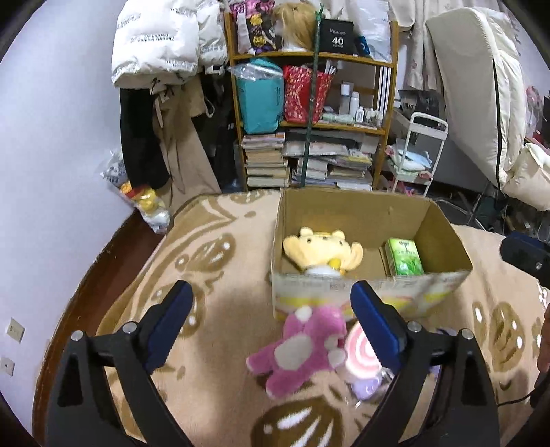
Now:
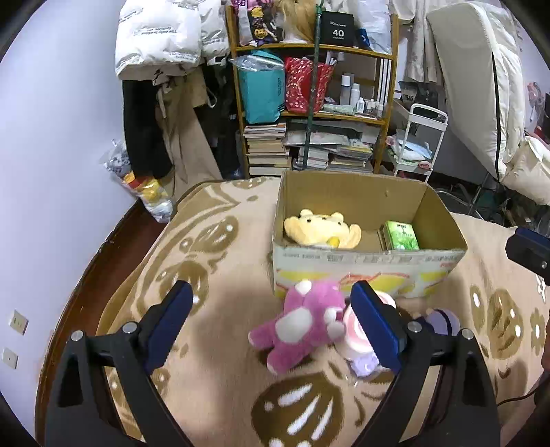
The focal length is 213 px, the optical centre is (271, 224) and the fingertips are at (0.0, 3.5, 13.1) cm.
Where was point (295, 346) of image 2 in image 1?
[295, 372]
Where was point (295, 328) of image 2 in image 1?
[294, 355]
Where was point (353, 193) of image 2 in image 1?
[355, 210]
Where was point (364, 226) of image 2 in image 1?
[366, 244]
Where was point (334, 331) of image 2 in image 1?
[335, 359]
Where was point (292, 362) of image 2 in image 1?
[291, 387]
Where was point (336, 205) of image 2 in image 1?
[336, 222]
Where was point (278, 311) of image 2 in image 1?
[277, 337]
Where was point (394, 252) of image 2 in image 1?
[399, 279]
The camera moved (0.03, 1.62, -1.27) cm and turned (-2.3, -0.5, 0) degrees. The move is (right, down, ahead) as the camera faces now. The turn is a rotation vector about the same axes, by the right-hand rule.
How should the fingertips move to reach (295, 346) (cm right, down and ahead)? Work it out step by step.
In image 1: (295, 372)
Lens distortion: too large to triangulate
Estimated depth ≈ 19.5 cm
Right of the camera ≈ 2.5 cm
Down from the camera ≈ 12.8 cm
Offset = (right, down, depth) − fingertips = (2.5, 12.8, 19.5) − (0.0, 3.5, 13.1) = (2.5, 9.3, 6.4) cm
Between the fingers? no
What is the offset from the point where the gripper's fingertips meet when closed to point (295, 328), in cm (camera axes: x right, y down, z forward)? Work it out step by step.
In image 1: (294, 355)
Lens distortion: too large to triangulate
Estimated depth ≈ 19.9 cm
Right of the camera ≈ 2.4 cm
Down from the camera ≈ 10.8 cm
Offset = (right, down, depth) − fingertips = (2.4, 10.8, 19.9) − (0.0, 3.5, 13.1) = (2.4, 7.3, 6.8) cm
Between the fingers? no
